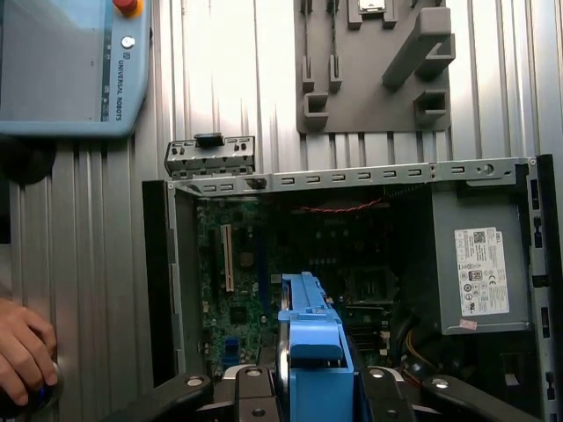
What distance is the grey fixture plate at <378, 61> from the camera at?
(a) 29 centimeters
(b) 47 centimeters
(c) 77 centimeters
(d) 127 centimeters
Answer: b
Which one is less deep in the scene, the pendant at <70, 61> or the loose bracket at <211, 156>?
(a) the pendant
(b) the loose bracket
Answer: b
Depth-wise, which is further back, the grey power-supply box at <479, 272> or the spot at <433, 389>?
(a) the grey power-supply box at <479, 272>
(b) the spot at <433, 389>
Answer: a
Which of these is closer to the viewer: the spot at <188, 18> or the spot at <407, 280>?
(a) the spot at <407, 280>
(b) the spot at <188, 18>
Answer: a
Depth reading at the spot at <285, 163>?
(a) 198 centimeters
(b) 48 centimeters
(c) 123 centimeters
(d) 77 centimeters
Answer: b
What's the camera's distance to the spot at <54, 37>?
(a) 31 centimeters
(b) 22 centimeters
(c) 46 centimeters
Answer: c
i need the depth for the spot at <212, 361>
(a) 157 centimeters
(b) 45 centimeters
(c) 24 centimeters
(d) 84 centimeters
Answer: b
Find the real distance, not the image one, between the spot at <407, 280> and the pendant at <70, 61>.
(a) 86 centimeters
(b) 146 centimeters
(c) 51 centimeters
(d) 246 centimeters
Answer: c
